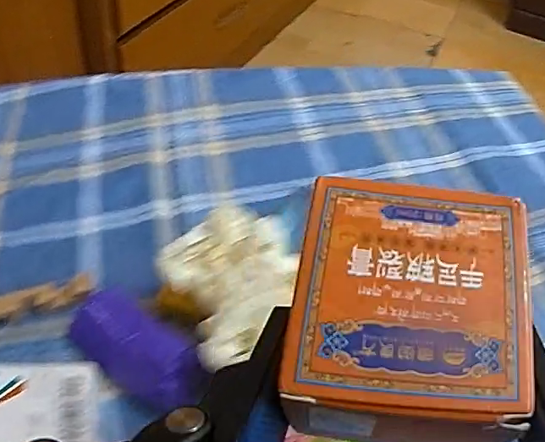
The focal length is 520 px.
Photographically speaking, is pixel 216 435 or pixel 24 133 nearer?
pixel 216 435

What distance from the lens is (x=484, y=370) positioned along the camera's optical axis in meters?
0.080

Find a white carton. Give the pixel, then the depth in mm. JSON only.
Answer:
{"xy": [7, 411], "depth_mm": 197}

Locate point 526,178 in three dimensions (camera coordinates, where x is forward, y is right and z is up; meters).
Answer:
(0.326, 0.173, 0.028)

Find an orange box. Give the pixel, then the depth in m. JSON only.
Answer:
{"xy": [409, 309], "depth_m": 0.088}

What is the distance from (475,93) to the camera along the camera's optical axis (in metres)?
0.400

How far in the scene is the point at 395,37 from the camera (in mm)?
1596

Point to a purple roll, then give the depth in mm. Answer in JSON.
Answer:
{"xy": [134, 347], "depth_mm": 217}

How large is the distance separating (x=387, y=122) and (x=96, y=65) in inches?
27.37

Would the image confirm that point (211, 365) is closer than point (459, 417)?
No

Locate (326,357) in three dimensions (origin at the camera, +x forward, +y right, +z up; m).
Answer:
(0.086, 0.008, -0.023)

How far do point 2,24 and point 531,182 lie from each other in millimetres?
751

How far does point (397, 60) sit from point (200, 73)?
123.2cm

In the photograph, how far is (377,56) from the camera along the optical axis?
1.507m

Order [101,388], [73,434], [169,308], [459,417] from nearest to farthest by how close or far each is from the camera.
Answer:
[459,417], [73,434], [101,388], [169,308]

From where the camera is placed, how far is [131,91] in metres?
0.383

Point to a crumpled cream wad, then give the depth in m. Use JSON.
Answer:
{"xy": [235, 271], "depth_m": 0.217}

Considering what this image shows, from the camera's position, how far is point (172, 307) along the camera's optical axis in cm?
24.6

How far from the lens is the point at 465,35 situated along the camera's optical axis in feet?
5.342

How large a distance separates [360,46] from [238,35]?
1.520 ft

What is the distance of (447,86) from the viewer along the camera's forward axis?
0.404 m
